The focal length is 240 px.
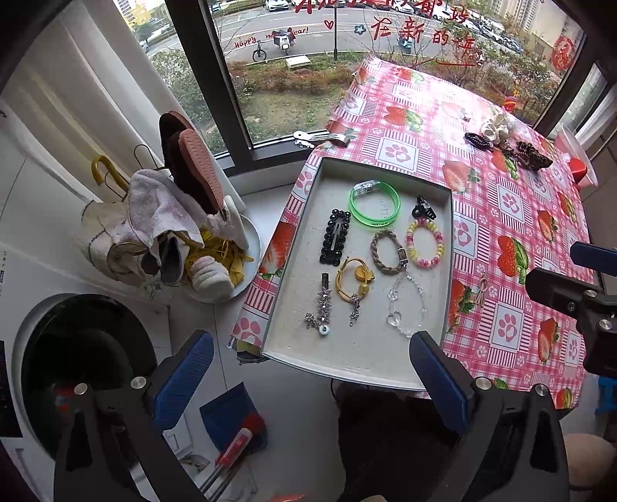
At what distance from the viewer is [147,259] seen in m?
0.639

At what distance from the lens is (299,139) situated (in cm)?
42.6

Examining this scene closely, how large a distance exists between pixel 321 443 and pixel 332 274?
76.5 centimetres

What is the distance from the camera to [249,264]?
0.915 metres

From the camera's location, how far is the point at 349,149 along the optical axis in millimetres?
394

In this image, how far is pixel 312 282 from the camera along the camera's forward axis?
315mm

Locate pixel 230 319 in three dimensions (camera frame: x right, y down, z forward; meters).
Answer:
(-0.314, 0.219, 0.878)

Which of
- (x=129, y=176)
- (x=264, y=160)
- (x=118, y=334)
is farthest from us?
(x=264, y=160)

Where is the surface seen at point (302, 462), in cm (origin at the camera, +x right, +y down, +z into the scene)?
(-3.3, 76.1, 68.1)

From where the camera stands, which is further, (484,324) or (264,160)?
(264,160)

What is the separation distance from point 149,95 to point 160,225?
0.353 m

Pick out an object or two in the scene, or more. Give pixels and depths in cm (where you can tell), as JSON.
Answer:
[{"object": "silver star clip", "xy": [322, 307], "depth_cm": 29.6}, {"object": "yellow cord bracelet", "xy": [354, 281]}, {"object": "clear heart chain bracelet", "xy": [406, 305]}, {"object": "braided brown bracelet", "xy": [386, 251]}, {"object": "green bangle", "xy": [375, 204]}, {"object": "black beaded hair clip", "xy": [334, 236], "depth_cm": 32.5}]

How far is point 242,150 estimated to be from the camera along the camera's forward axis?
79.3 centimetres

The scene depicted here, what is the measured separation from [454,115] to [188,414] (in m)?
1.348

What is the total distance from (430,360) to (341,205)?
0.959 feet

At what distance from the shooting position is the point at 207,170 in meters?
0.465

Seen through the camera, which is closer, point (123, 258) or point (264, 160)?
point (123, 258)

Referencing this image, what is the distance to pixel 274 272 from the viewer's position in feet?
1.041
